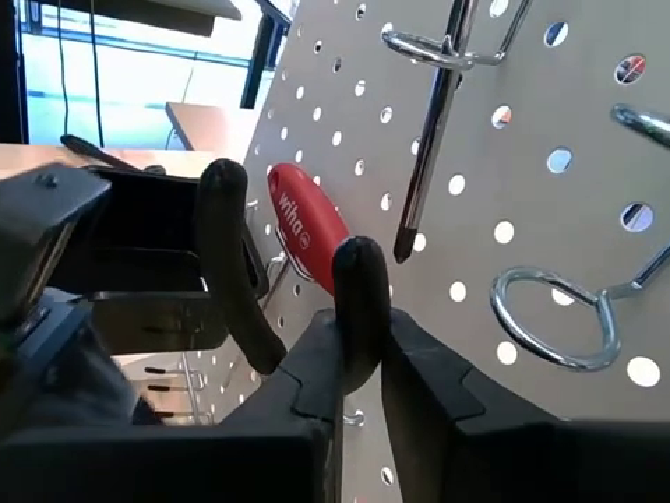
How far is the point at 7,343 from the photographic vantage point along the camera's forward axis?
0.416 feet

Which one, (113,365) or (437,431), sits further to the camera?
(113,365)

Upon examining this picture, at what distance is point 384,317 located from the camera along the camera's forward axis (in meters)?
0.098

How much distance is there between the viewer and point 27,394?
0.415 feet

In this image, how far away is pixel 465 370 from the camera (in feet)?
0.245

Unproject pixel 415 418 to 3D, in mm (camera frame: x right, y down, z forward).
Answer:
(13, 27, 72)

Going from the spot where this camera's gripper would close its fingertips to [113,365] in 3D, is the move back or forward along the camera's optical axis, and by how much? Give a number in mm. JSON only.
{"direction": "forward", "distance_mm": 49}

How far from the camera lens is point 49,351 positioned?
135 millimetres

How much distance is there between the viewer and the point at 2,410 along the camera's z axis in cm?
12.4

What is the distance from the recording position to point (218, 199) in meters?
0.100

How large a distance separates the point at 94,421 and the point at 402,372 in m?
0.111

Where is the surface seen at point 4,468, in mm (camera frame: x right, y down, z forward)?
(-27, 17, 35)

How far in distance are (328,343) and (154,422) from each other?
0.348 feet

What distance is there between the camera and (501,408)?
0.062 meters

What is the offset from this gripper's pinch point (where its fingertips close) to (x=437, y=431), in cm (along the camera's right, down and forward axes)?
(0.7, 0.6, -4.6)

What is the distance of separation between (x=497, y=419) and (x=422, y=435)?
0.015m

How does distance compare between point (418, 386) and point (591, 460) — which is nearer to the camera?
point (591, 460)

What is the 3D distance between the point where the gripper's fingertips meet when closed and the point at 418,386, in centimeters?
3.9

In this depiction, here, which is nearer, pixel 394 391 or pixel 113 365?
pixel 394 391

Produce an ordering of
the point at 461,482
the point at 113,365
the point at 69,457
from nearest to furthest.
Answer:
1. the point at 69,457
2. the point at 461,482
3. the point at 113,365

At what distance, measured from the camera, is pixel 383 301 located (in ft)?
0.323

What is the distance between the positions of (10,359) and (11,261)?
30 millimetres

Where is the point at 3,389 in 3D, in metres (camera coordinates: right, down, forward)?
(-0.095, 0.039, 0.126)

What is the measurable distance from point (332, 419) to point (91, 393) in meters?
0.116

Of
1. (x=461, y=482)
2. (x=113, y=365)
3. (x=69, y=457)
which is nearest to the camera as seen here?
(x=69, y=457)

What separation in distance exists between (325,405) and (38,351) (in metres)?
0.111
